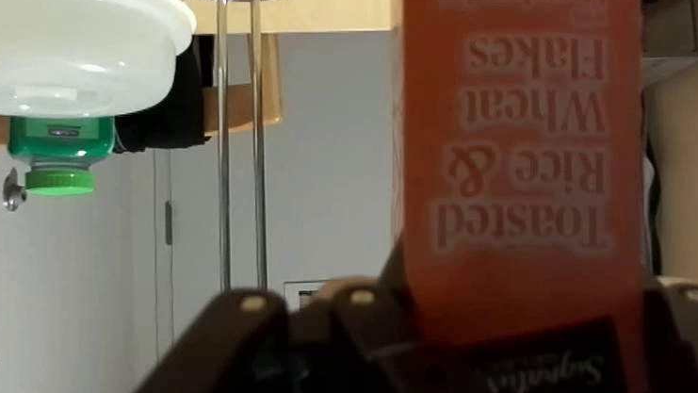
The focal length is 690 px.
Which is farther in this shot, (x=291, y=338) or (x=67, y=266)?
(x=67, y=266)

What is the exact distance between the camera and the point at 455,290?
0.414ft

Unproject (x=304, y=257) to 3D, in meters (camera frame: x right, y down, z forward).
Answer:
(-0.138, 0.192, 2.186)

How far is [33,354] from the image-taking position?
4.826 feet

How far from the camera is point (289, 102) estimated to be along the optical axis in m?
2.23

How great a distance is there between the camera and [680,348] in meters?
0.10

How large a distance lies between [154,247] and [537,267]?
7.053 feet

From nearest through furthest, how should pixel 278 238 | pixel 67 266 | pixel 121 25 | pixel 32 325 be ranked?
pixel 121 25, pixel 32 325, pixel 67 266, pixel 278 238

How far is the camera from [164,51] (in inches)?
19.86

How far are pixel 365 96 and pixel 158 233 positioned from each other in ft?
2.56

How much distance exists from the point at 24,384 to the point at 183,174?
910mm

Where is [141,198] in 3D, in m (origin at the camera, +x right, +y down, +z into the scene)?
(-0.646, 0.005, 2.183)

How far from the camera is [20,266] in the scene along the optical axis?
1.41 metres

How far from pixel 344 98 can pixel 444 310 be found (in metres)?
2.13

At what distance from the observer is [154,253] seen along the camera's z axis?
7.126 feet

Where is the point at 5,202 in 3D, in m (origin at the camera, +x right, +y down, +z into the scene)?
(-0.649, 0.010, 1.328)

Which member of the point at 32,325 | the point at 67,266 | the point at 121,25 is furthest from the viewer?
the point at 67,266

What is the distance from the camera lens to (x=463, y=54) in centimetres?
12.7

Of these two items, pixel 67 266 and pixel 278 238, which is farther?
pixel 278 238

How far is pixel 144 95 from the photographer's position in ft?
1.73

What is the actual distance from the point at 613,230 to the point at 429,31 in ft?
0.17

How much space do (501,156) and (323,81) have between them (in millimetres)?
2144

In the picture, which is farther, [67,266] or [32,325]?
[67,266]
